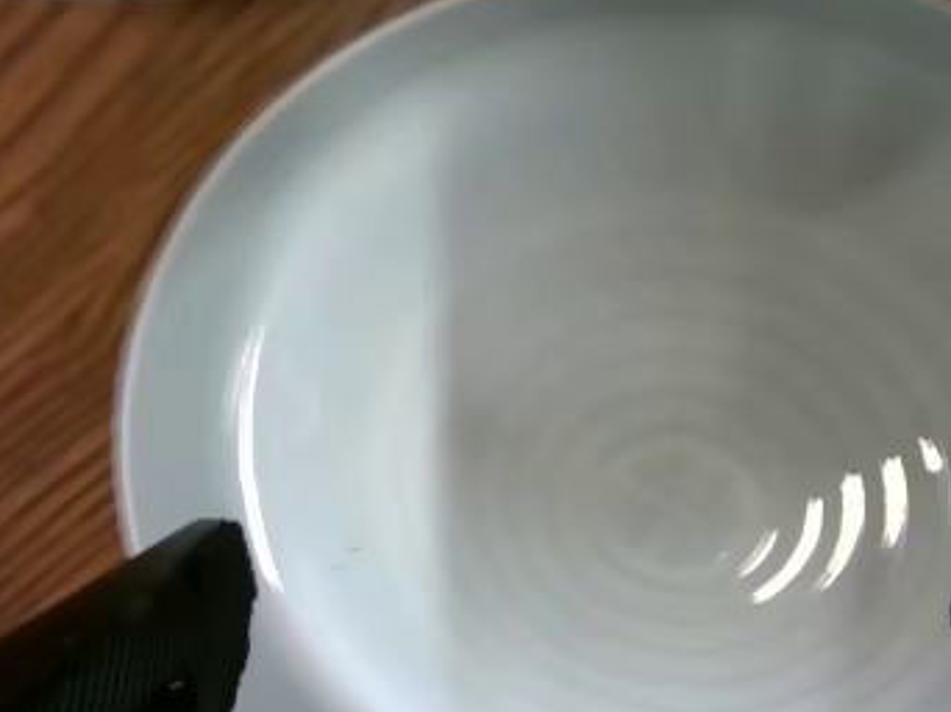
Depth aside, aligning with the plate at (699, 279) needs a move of 0.7 inches to the right and 0.1 inches up.
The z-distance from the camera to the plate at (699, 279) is 5.9 inches.
